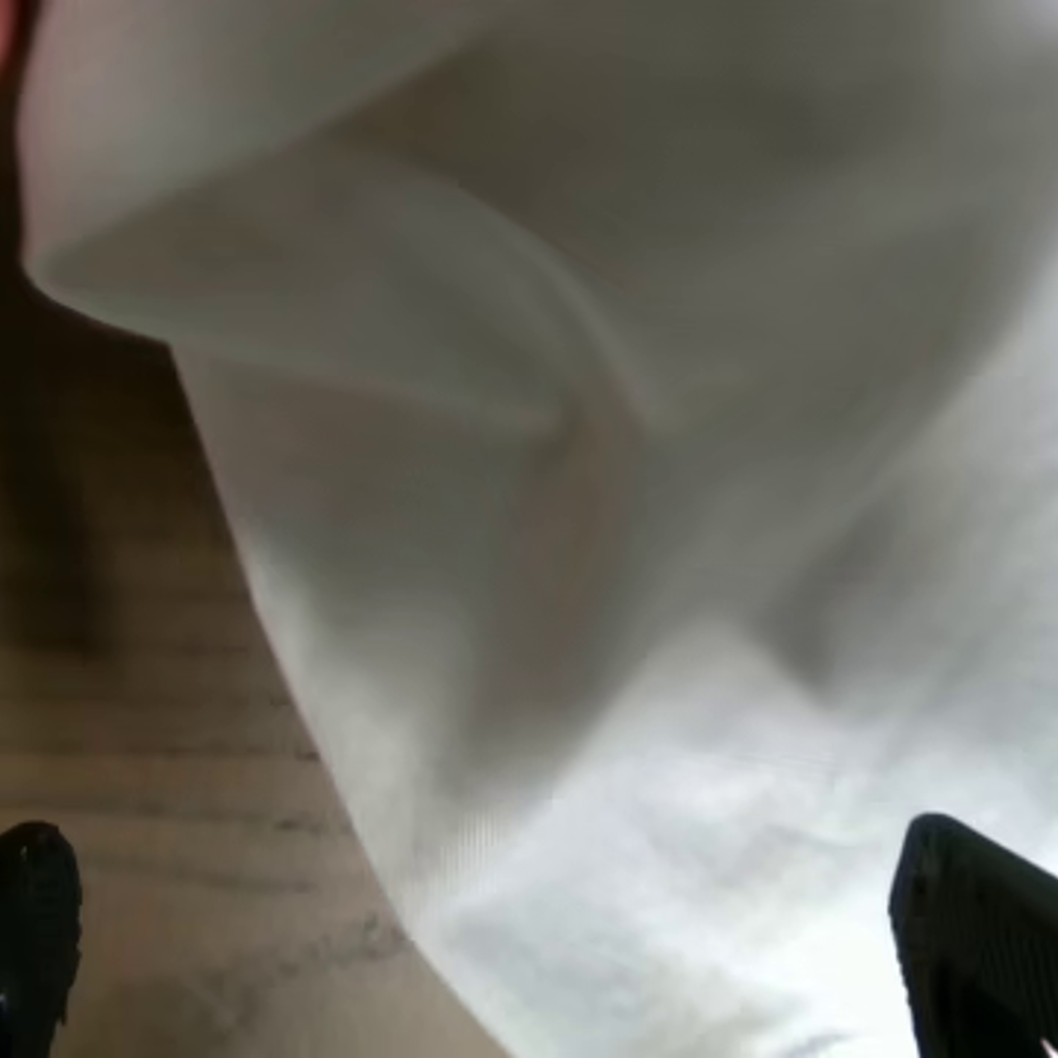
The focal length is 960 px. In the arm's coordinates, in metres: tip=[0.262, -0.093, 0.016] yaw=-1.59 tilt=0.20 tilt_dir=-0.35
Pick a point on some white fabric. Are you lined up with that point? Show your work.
White fabric: at (789, 342)
Where the gripper would land: (443, 739)
Gap right in the picture ~ 0.039 m
Gap up in the picture ~ 0.051 m
Picture right, in the arm's axes = (cos(yaw), sin(yaw)) = (cos(-1.59), sin(-1.59)) = (-0.019, -1.000)
Picture up, in the arm's axes = (-sin(yaw), cos(yaw)) = (1.000, -0.019)
Move = gap right * picture right + gap up * picture up = 0.039 * (-0.019, -1.000) + 0.051 * (1.000, -0.019) = (0.050, -0.040) m
New position = tip + move = (0.262, -0.093) + (0.050, -0.040) = (0.312, -0.133) m
Length of the move = sqrt(0.050**2 + (-0.040)**2) = 0.064 m
Lined up (within 0.02 m)? 0.064 >= 0.02, so no
